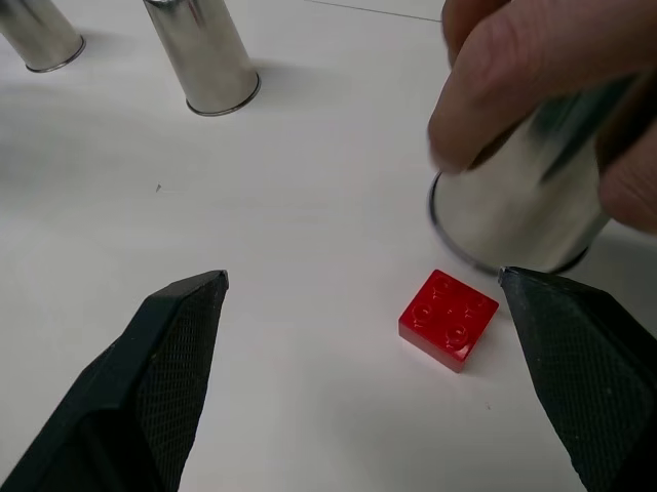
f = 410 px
### the small red block at pixel (x=449, y=319) how wide
(in cm) Roughly is fine. Answer in a sentence.
It's about 3 cm across.

### Of the small red block at pixel (x=449, y=319) and the cup at pixel (x=523, y=210), which one is farther from the camera? Answer in a sentence.
The small red block is deeper.

